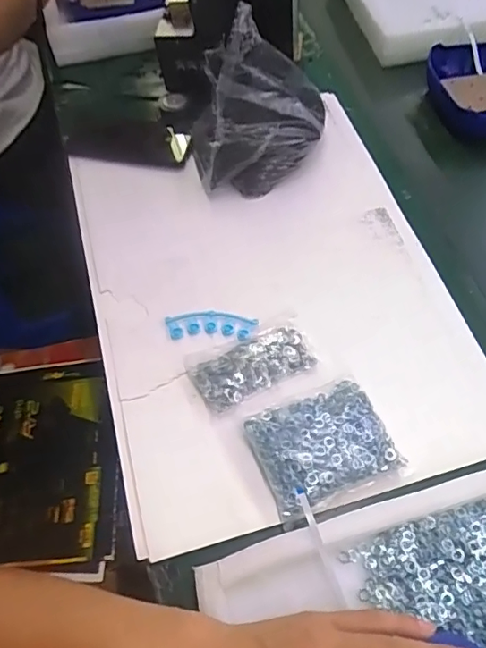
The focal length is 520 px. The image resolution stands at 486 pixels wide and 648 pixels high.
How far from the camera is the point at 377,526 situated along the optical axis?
404mm

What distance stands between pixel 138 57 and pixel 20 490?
2.365 ft

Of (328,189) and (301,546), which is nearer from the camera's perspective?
(301,546)

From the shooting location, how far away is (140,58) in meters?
0.871

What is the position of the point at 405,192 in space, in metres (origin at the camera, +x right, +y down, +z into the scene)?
(0.200, -0.159, 0.655)

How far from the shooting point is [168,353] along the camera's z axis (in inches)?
21.77

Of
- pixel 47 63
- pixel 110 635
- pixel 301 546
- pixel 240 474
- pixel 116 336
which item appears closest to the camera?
pixel 110 635

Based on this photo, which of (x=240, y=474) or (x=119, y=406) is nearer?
(x=240, y=474)

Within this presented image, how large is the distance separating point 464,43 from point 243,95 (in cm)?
34.9

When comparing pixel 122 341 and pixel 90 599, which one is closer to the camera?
pixel 90 599

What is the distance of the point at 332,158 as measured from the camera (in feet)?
2.219

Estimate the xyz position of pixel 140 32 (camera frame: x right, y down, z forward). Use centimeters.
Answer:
(-15.2, -43.6, 86.4)

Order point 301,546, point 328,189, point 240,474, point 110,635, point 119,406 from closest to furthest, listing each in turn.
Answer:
1. point 110,635
2. point 301,546
3. point 240,474
4. point 119,406
5. point 328,189

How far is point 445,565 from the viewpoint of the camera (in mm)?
386

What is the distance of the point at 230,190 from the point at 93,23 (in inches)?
16.31

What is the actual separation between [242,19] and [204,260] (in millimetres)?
269

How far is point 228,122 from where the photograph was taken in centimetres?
67.2

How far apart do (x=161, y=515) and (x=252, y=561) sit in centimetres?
10.9

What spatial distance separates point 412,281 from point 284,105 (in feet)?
0.865

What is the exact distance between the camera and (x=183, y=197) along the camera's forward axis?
699 mm

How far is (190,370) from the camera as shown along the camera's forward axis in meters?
0.535

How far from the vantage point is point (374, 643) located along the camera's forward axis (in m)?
0.314

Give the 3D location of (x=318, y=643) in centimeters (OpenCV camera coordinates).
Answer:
(4.8, 20.6, 31.2)
